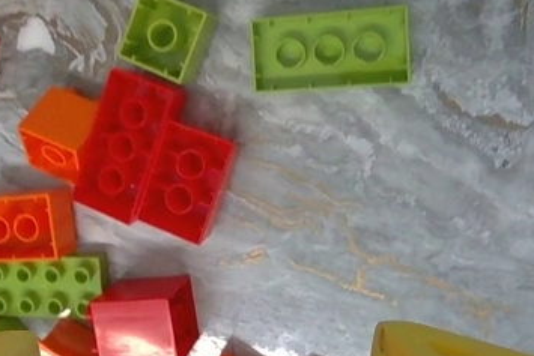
Operator: If you counted objects on each side of the photo's vertical midline, which side's count, right or left, would leave out the loose bricks seen at x=154, y=147?
Robot: Right.
Operator: If this picture were projected onto a translucent screen, which side would the loose bricks seen at x=154, y=147 be on for someone watching from behind it: left or right?
Robot: Right.
